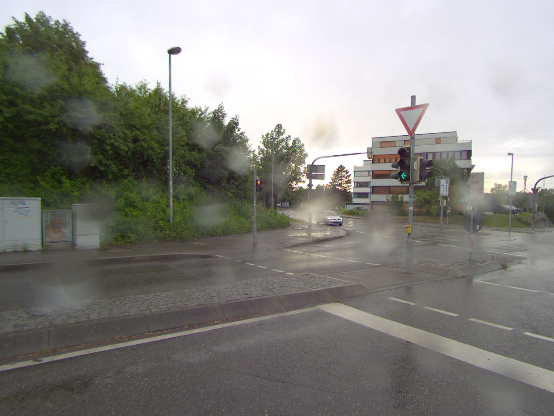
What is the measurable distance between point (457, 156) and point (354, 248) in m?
61.5

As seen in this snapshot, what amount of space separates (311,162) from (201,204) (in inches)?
516

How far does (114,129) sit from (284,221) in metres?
14.7

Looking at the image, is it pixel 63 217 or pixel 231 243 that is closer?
pixel 63 217

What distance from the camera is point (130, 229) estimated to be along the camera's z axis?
13374 millimetres

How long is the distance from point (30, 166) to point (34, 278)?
5350mm

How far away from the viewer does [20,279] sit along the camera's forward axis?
10.3 m

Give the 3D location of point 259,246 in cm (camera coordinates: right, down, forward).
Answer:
(-71, 149, 1367)

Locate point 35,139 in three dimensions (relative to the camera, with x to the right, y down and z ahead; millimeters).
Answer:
(-9115, -2476, 13059)

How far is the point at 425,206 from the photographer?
60.6 meters

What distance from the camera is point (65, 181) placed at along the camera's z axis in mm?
13079

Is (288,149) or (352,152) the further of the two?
(288,149)

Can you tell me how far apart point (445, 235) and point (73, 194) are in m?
13.9

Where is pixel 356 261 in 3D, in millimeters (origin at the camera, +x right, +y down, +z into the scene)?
(2370, 1520, 10045)

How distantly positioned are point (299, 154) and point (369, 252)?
115 feet

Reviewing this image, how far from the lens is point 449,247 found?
1036cm

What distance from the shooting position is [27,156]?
1322 cm

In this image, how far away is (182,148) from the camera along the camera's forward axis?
68.7 ft

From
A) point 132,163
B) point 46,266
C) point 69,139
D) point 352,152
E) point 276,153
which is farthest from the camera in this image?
point 276,153

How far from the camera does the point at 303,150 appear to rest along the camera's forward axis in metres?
47.2

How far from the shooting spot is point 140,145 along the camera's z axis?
17.3 meters

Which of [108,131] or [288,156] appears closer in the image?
[108,131]

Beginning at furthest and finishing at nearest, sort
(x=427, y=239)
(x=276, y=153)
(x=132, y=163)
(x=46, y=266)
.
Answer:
1. (x=276, y=153)
2. (x=132, y=163)
3. (x=427, y=239)
4. (x=46, y=266)
